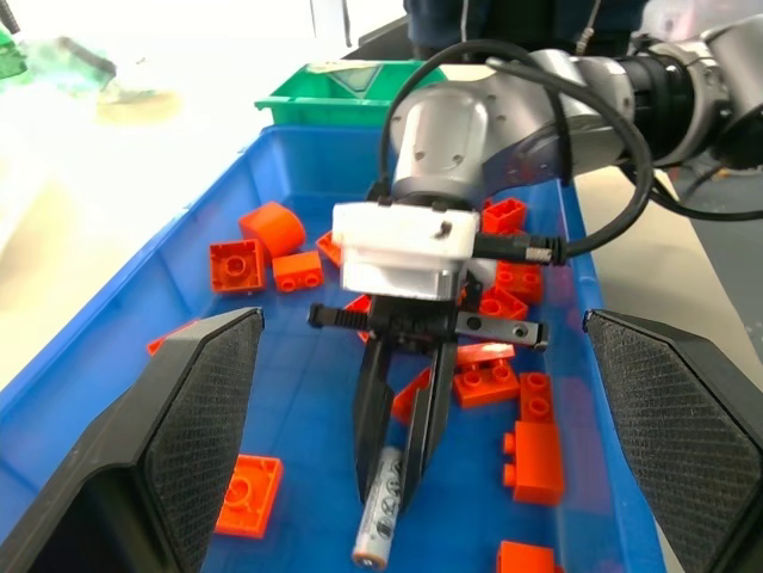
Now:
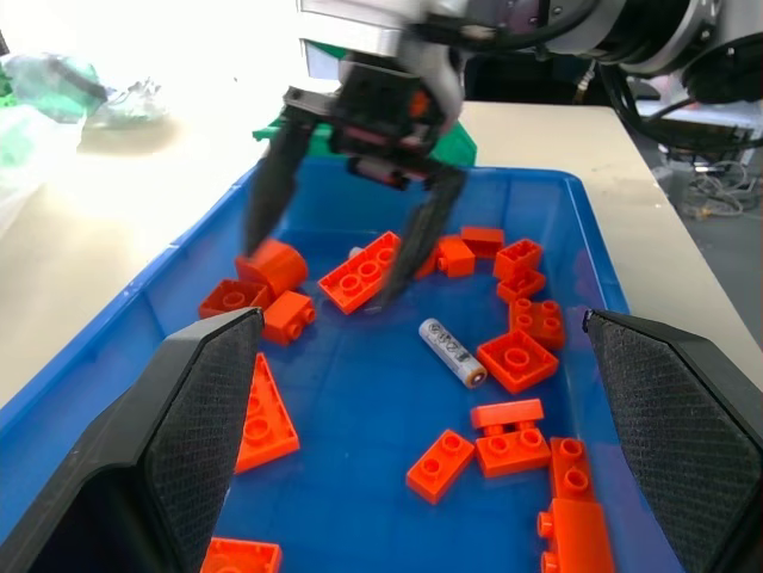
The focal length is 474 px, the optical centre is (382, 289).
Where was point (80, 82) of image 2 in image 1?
[89, 58]
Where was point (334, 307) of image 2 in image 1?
[332, 265]
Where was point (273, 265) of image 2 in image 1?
[273, 229]
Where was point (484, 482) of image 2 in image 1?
[459, 410]
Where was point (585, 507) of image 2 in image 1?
[544, 428]
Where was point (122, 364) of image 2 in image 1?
[142, 314]
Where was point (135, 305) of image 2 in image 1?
[150, 263]
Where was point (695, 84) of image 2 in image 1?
moved
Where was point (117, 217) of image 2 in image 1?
[131, 188]
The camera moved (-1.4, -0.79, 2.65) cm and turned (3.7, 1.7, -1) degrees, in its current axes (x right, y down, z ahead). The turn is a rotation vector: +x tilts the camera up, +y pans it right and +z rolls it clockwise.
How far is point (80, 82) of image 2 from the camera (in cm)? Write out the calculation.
Match in image 1: (89, 58)
Lens distortion: small
Without the rotation = (89, 58) rotated by (-3.7, -1.7, 1) degrees = (82, 86)
Parallax in y = 86 − 82 = 4 px, too small to triangulate
Estimated depth ≈ 57.2 cm
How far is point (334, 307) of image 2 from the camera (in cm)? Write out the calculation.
Match in image 1: (332, 265)
Lens distortion: small
Without the rotation = (332, 265) rotated by (-3.7, -1.7, 1) degrees = (318, 295)
Parallax in x = 318 − 334 = -16 px
Pixels from centre = 318 − 382 = -64 px
Depth = (focal length × move right − pixels from centre × move ahead) ÷ parallax = (474 × (-1.4) − (-64) × 2.65) ÷ (-16) = (-663.6 − (-169.6)) ÷ (-16) = -494 ÷ (-16) = 30.9 cm
